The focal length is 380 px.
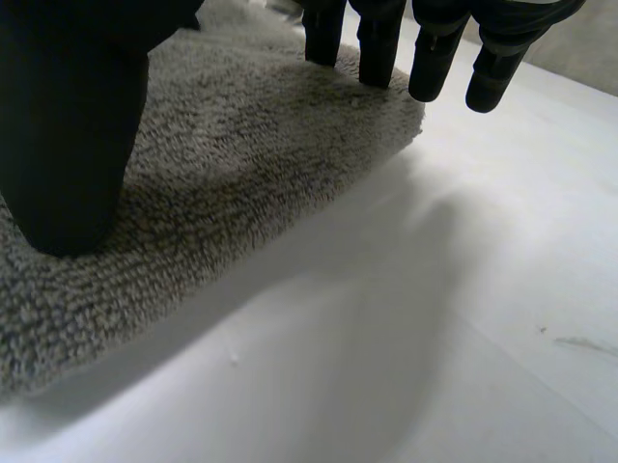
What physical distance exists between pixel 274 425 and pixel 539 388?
0.292 feet

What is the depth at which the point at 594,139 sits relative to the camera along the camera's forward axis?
1.078ft

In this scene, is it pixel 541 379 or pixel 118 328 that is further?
pixel 541 379

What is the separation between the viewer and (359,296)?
0.14 metres

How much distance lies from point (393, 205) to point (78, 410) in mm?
150

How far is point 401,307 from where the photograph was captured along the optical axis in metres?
0.14

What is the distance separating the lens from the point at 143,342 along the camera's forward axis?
11.0cm

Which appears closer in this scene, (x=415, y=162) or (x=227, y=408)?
(x=227, y=408)

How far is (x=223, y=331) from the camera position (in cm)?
12.3

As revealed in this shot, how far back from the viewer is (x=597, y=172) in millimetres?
270

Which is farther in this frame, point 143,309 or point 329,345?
point 329,345

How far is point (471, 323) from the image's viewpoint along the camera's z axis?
0.14 m

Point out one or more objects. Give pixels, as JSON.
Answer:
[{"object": "towel", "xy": [241, 164]}]

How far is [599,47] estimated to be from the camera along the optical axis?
501 mm

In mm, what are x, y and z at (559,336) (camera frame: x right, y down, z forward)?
(97, 41, 144)

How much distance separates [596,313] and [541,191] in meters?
0.10

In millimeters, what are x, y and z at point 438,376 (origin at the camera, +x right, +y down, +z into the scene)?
(43, 48, 122)

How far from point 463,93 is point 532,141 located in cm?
9.1
